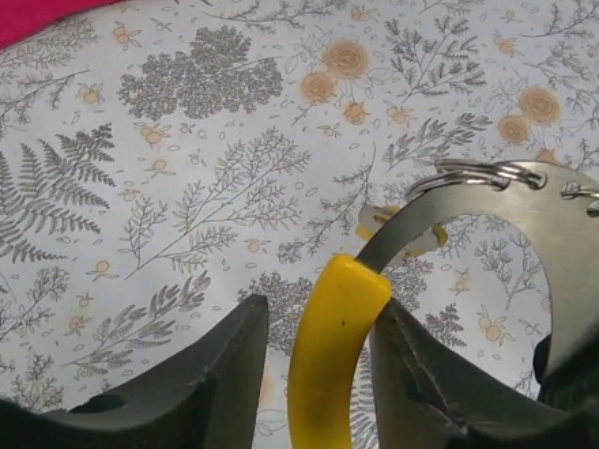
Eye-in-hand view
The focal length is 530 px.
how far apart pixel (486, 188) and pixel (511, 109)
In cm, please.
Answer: 39.5 cm
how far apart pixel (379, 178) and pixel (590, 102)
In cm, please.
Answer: 22.9 cm
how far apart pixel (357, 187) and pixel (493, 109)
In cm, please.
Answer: 15.2 cm
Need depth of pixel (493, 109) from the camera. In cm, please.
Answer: 46.7 cm
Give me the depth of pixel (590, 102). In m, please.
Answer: 0.483 m
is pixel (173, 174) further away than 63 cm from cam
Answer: Nope
